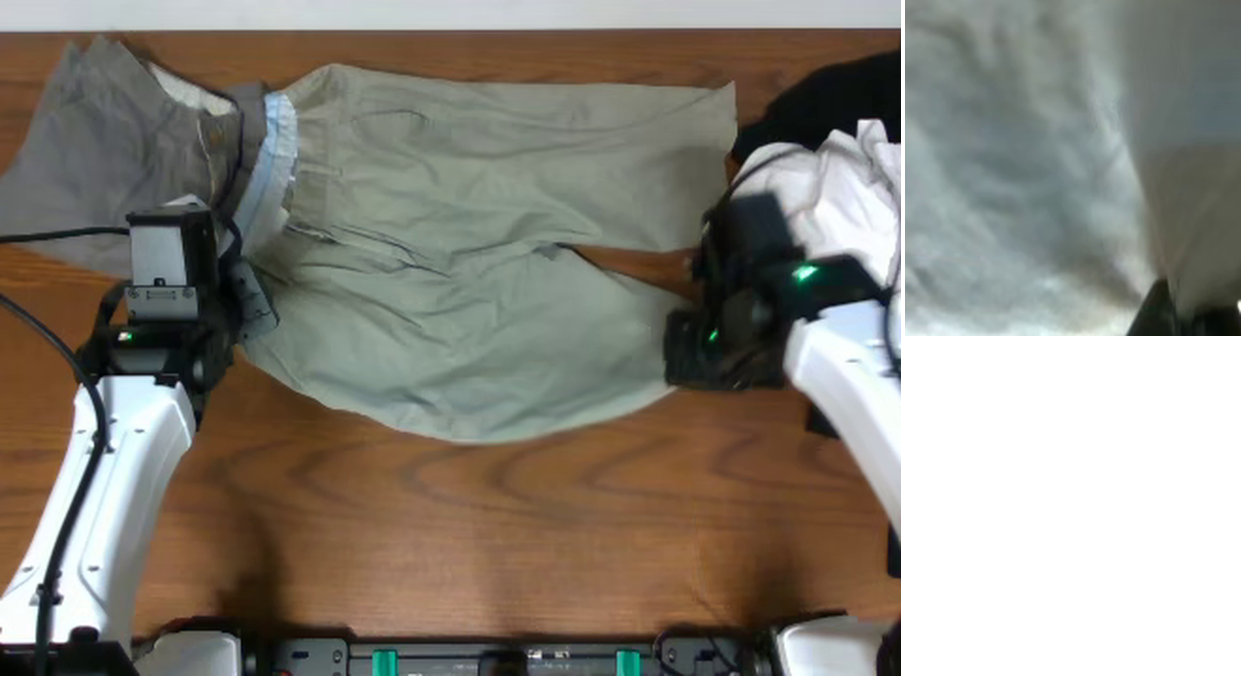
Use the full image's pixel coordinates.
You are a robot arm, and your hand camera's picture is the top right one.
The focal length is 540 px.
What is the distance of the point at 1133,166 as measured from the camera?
18.6 centimetres

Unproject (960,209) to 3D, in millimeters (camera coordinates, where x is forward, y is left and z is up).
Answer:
(218, 40, -15)

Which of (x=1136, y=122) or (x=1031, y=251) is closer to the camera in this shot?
(x=1136, y=122)

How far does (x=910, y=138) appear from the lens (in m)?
0.21

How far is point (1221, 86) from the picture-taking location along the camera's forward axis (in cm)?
16.5

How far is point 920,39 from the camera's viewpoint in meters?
0.19

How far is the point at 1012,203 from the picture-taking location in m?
0.21

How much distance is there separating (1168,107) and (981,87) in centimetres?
6.6

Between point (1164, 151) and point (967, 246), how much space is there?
90 millimetres

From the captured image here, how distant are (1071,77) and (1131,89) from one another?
0.84 inches

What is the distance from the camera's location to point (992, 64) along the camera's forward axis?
191mm

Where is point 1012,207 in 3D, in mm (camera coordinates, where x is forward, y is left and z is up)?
(212, 21, -14)

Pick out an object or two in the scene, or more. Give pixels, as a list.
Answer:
- hem (1228,226)

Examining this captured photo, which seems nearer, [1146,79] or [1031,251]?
[1146,79]

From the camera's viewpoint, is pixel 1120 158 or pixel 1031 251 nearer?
pixel 1120 158

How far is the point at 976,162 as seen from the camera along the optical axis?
209mm

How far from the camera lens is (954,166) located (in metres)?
0.21
